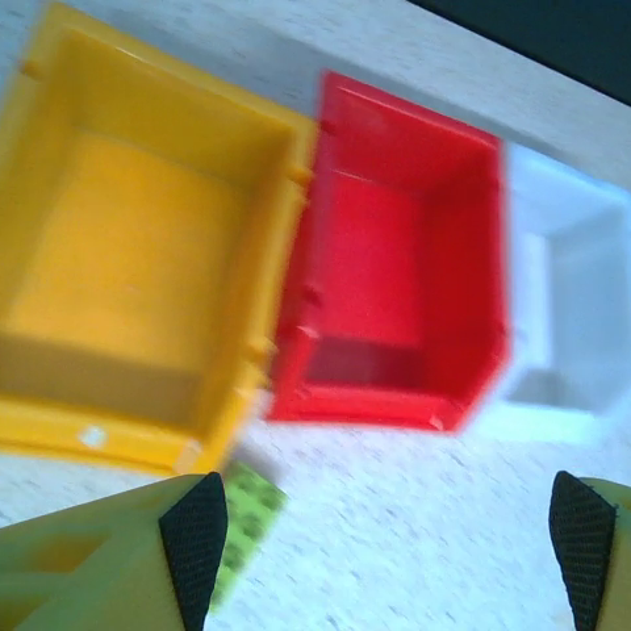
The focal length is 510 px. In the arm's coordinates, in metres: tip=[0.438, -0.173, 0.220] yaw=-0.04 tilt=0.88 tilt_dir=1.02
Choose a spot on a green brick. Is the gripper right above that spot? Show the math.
Green brick: pixel (245, 519)
Where the gripper would land: (188, 470)
Gap right in the image: about 0.027 m
Gap up in the image: about -0.023 m
Image right, in the arm's axes = (cos(yaw), sin(yaw)) = (cos(-0.04), sin(-0.04)) = (0.999, -0.040)
Image up, in the arm's axes = (-sin(yaw), cos(yaw)) = (0.040, 0.999)
Move = gap right * image right + gap up * image up = 0.027 * (0.999, -0.040) + (-0.023) * (0.040, 0.999) = (0.026, -0.024) m
Goal = tip + move = (0.438, -0.173) + (0.026, -0.024) = (0.464, -0.197) m
Length of the move = sqrt(0.026^2 + (-0.024)^2) = 0.035 m
Lined up (within 0.02 m)? 0.035 >= 0.02, so no
